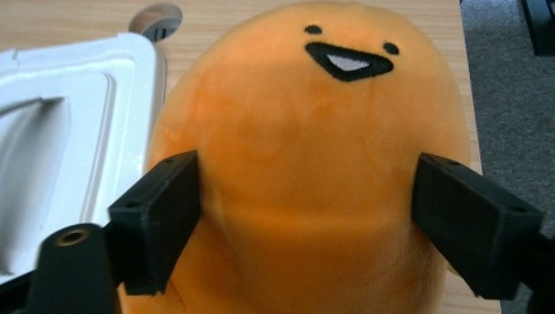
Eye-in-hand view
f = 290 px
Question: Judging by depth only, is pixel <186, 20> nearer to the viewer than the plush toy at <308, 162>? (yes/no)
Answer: no

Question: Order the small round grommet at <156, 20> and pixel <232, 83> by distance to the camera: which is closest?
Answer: pixel <232, 83>

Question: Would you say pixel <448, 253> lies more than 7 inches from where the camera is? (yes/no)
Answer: no

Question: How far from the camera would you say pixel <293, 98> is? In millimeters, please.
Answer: approximately 98 millimeters

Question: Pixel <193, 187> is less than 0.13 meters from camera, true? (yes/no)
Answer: yes

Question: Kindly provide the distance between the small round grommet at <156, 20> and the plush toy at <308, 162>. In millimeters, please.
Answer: approximately 248 millimeters

